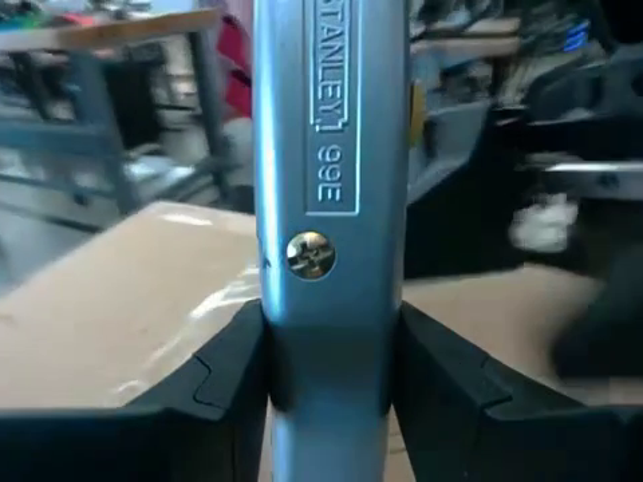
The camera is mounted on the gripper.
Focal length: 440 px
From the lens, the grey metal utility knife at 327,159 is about 79mm away.
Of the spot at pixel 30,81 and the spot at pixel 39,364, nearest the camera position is the spot at pixel 39,364.
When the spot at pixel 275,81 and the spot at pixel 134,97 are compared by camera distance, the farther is the spot at pixel 134,97.
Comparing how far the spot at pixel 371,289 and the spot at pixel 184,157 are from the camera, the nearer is the spot at pixel 371,289.
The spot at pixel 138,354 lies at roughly 207mm from the camera.
